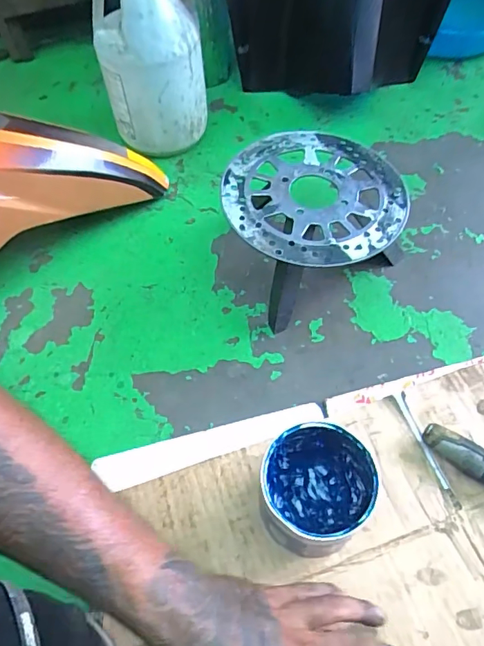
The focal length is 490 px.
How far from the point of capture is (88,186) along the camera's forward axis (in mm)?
645

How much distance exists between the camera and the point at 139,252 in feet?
2.28

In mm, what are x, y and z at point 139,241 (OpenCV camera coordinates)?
(-149, -119, 708)

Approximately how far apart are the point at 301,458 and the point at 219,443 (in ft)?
0.33

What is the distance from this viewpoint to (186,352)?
1.987 feet

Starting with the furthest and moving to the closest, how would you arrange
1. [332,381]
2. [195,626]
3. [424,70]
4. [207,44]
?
[424,70], [207,44], [332,381], [195,626]

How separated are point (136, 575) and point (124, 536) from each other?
2.5cm

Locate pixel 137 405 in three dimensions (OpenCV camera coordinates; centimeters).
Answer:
(-12.1, 9.6, 56.4)

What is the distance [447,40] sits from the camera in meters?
0.90

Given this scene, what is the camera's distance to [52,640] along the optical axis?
0.42 metres

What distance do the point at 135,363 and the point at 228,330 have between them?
0.12m

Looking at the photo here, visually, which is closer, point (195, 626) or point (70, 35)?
point (195, 626)

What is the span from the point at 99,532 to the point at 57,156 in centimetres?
47.8

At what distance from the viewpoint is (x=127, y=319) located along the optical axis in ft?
2.07

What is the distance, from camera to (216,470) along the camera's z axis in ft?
1.69

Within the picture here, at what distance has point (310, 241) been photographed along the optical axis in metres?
0.53

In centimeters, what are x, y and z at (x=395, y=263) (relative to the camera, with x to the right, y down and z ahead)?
(21.4, -8.2, 67.7)

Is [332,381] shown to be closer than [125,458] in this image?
No

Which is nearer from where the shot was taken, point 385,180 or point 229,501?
point 229,501

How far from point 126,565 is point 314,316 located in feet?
1.30

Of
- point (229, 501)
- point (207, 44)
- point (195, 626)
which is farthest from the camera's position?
point (207, 44)

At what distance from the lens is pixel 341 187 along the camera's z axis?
0.57 m

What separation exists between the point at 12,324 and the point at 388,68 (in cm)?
80.7
